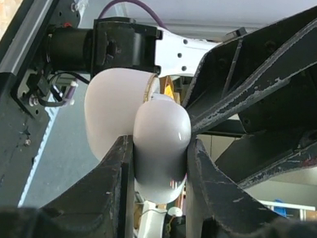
Prompt: So which is further, point 223,97 or point 176,136?
Response: Point 223,97 is deeper.

Prompt: Could you tell me how far apart point 235,17 and the case at pixel 159,162 really are? Roughly is fine.
Response: ~725 millimetres

Prompt: What is the distance between the camera and the case at pixel 159,162? Roughly is fine.
Response: Its depth is about 130 millimetres.

Prompt: How far does point 223,97 sit from point 50,38? Roughly is fine.
Response: Roughly 358 millimetres.

Prompt: Report the depth value at point 147,37. Roughly is fine.
Response: The camera is 439 millimetres from point 147,37.

